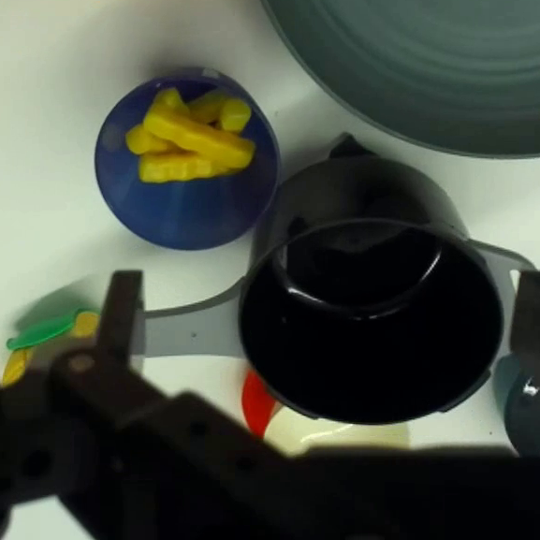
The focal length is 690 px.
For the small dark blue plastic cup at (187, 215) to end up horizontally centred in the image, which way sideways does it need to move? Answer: right
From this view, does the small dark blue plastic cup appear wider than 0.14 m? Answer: No
